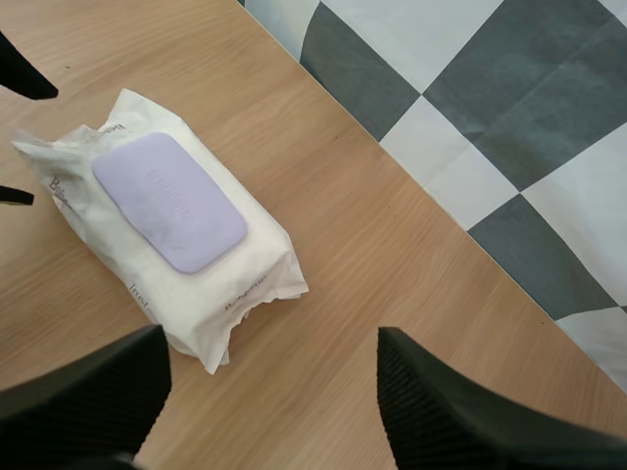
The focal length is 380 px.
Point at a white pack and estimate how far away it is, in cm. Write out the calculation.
Position in the image: (199, 307)
Edges: (105, 264), (219, 164)
Apparent size = √((219 − 105)² + (264 − 164)²) = 152 px
Physical size ≈ 11.6 cm
Distance = focal length × physical size / apparent size = 380 × 11.6 / 152 = 29.0 cm
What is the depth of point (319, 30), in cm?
44.8
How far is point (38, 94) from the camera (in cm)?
24.6
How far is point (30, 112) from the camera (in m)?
0.343
